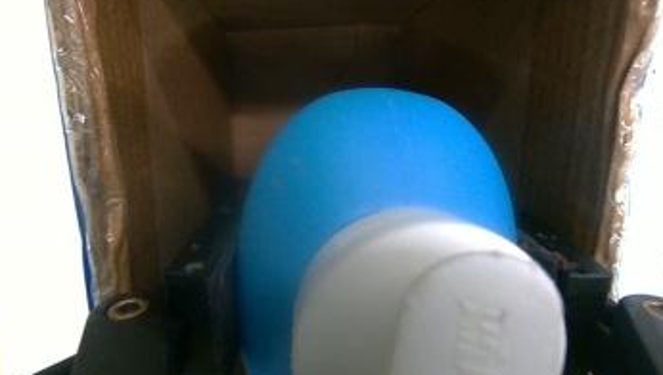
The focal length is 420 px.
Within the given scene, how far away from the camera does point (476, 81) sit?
0.13 metres

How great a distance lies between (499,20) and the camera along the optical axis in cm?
12.0

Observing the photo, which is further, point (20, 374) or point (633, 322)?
point (20, 374)

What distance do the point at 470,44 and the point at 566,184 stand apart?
0.233ft

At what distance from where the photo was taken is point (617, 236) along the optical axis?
0.228 feet

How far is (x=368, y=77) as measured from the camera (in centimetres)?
23.0

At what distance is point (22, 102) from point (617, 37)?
0.883 feet

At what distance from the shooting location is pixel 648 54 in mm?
76

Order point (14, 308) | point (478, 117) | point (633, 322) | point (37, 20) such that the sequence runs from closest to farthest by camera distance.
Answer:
1. point (633, 322)
2. point (478, 117)
3. point (37, 20)
4. point (14, 308)

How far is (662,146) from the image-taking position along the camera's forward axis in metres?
0.26

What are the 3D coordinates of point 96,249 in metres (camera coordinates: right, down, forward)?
(-0.044, 0.012, 0.077)

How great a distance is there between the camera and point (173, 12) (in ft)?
0.39

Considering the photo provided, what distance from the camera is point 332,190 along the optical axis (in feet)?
0.23

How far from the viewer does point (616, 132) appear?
0.256 ft

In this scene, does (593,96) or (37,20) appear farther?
(37,20)

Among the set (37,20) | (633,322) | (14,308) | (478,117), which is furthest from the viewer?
(14,308)

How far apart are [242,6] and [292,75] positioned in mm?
62

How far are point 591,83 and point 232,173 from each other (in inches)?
6.92

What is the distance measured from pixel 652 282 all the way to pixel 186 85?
0.30 metres

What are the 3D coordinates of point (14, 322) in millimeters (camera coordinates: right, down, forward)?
(-194, 83, 247)

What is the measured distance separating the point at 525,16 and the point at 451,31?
0.144ft

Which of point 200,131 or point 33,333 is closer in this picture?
point 200,131

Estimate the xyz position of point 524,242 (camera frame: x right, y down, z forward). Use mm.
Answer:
(36, 10, 78)
